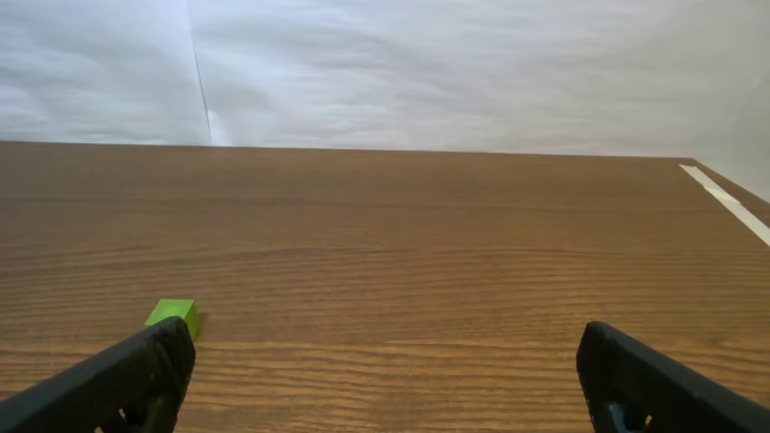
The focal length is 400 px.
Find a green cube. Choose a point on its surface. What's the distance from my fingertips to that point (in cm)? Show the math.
Where the fingertips would meet: pixel (384, 341), depth ~ 9.9 cm
Green cube: pixel (172, 307), depth ~ 30.4 cm
Ahead = object depth - fingertip depth = 30.4 - 9.9 = 20.5 cm
Right of the fingertips ~ -16.3 cm
Down from the fingertips ~ 3.7 cm
Total distance = sqrt(ahead**2 + right**2 + down**2) = sqrt(20.5**2 + (-16.3)**2 + 3.7**2) = 26.5 cm
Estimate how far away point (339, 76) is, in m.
0.579
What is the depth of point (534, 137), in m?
0.648
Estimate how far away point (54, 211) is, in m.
0.454
